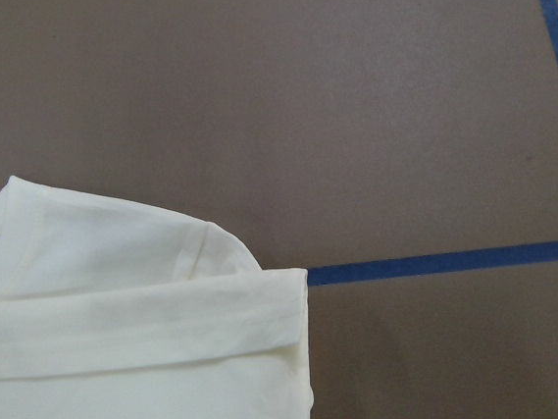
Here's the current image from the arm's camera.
**Question:** How far is pixel [439, 342] from where the picture was taken, in inches? Tell me briefly.
**Answer:** That's 9.2 inches.

**Question:** Depth reading at pixel [110, 418], in inches? Tell me briefly.
**Answer:** Pixel [110, 418] sits about 9.6 inches away.

**Question:** Pixel [404, 272] and pixel [293, 357]: distance, in inches? Tell me briefly.
**Answer:** Approximately 2.9 inches.

**Question:** More than 17 inches between the camera and pixel [404, 272]?
**Answer:** No.

**Question:** What is the depth value of pixel [168, 72], in inches? Tell me briefly.
**Answer:** It's roughly 11.7 inches from the lens.

**Question:** Along the viewing direction, how far away is pixel [237, 249], in inches? Tell me briefly.
**Answer:** Approximately 10.0 inches.

